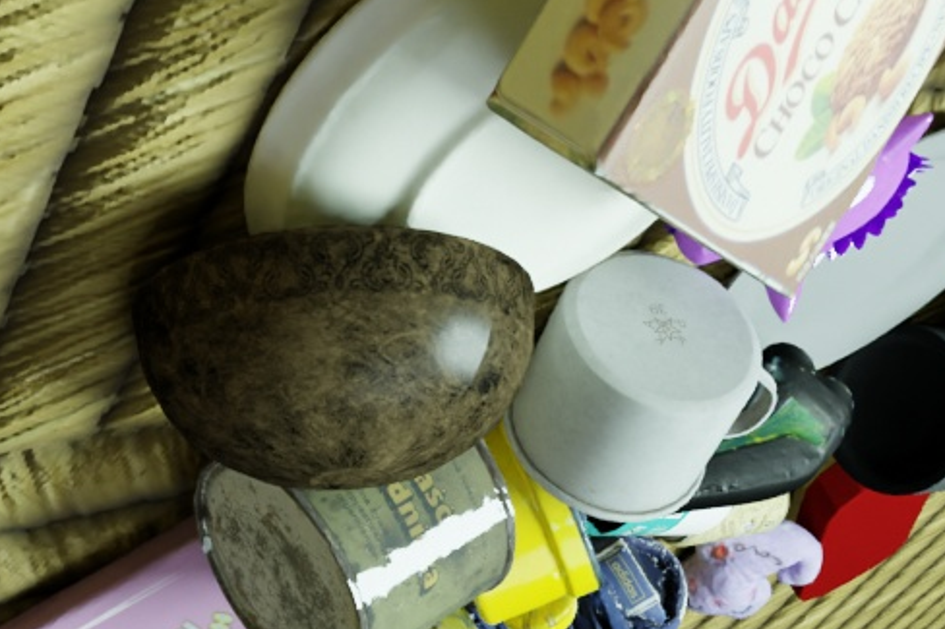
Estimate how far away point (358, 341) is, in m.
0.51
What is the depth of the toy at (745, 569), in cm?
103.5
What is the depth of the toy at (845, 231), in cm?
65.5
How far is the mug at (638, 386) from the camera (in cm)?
68.6
